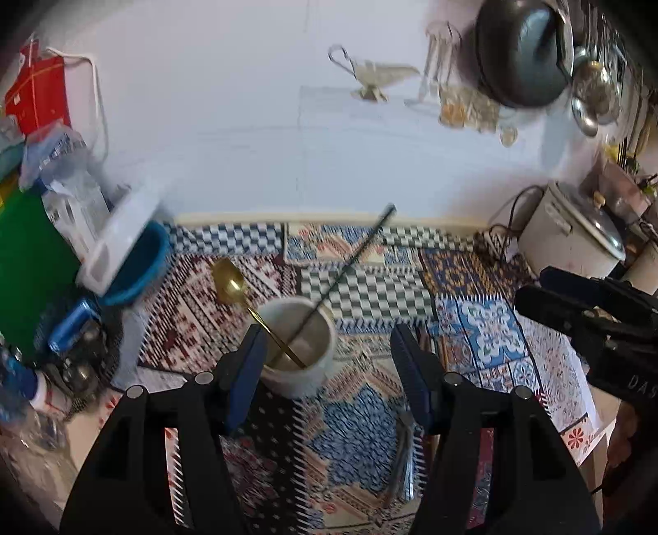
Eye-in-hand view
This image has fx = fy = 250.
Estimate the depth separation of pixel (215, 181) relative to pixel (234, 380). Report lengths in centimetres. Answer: Something like 29.2cm.
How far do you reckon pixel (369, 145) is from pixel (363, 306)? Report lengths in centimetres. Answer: I get 24.5cm.
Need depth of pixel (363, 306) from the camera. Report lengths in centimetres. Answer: I'd say 36.6cm.
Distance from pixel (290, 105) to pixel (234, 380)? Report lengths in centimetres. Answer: ~34.2cm
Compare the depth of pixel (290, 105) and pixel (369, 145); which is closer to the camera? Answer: The closer one is pixel (290, 105).
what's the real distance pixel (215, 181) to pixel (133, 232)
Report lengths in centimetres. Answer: roughly 17.1cm
